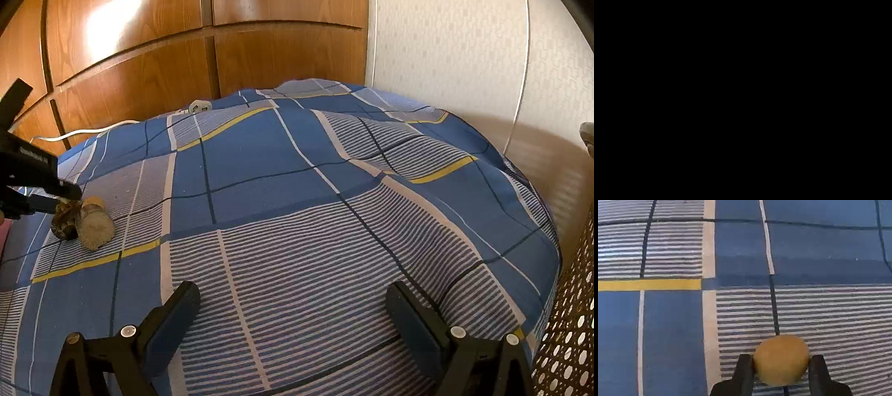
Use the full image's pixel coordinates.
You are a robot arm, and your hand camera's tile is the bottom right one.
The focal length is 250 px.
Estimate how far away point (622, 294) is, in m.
0.12
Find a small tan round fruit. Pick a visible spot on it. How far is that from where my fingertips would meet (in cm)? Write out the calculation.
Where the fingertips would meet: pixel (779, 361), depth ≈ 13.1 cm
Small tan round fruit: pixel (780, 358), depth ≈ 11.2 cm
Ahead = object depth - fingertip depth = 11.2 - 13.1 = -1.9 cm
Right of the fingertips ≈ 0.1 cm
Down from the fingertips ≈ -0.6 cm
Distance = √(ahead² + right² + down²) = √((-1.9)² + 0.1² + (-0.6)²) = 2.0 cm
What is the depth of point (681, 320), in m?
0.13
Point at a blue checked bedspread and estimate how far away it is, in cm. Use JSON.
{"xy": [822, 241], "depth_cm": 17.1}
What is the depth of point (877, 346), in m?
0.15
